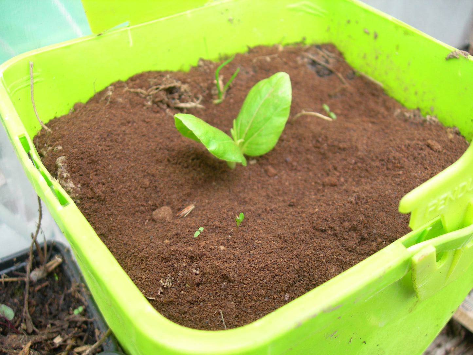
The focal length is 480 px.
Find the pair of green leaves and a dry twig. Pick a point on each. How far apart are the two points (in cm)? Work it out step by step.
Pair of green leaves: pixel (247, 123), depth ≈ 19.2 cm
Dry twig: pixel (33, 99), depth ≈ 17.7 cm
Offset across the image ≈ 7.9 cm
Depth offset = 19.2 - 17.7 = 1.5 cm
Straight-line distance = sqrt(offset across the image^2 + depth offset^2) = sqrt(7.9^2 + 1.5^2) = 8.0 cm
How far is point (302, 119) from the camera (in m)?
0.22
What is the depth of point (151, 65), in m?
0.22
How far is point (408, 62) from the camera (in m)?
0.22
